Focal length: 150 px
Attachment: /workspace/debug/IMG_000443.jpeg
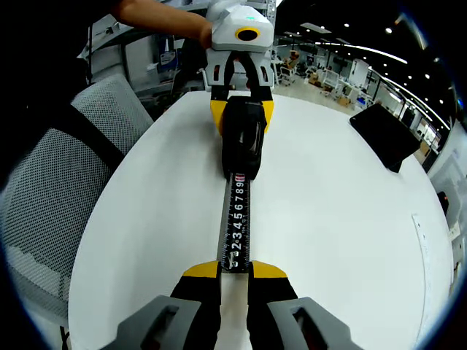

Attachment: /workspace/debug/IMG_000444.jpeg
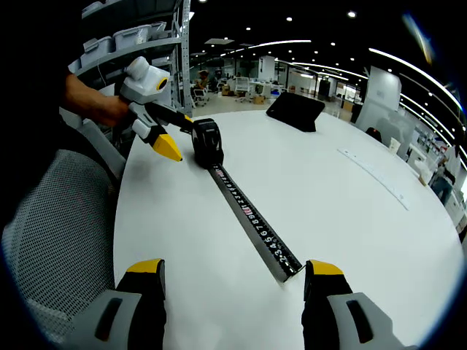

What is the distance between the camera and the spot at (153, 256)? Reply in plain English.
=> It's 15.4 cm away.
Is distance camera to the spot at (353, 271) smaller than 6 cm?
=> no
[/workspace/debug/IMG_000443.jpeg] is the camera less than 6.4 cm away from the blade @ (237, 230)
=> no
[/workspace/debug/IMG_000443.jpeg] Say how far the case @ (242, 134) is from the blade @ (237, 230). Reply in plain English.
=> approx 9.4 cm
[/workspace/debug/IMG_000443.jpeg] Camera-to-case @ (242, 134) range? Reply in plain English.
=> I'd say 15.3 cm.
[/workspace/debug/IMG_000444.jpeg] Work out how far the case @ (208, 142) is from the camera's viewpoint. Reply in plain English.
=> I'd say 26.7 cm.
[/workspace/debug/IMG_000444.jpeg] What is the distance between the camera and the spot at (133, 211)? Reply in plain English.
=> I'd say 20.2 cm.
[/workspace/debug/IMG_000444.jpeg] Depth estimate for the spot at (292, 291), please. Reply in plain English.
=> Roughly 13.1 cm.
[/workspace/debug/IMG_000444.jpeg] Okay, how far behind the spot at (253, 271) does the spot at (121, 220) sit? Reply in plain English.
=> About 3.5 cm.
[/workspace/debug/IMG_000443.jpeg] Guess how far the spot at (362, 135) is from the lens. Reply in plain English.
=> I'd say 31.9 cm.
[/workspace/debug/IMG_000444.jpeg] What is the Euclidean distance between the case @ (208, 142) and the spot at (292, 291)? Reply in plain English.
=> About 26.0 cm.
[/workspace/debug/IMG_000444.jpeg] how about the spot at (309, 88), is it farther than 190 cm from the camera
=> yes
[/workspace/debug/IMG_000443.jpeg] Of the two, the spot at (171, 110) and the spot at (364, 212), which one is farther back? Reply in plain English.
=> The spot at (171, 110) is the farther one.
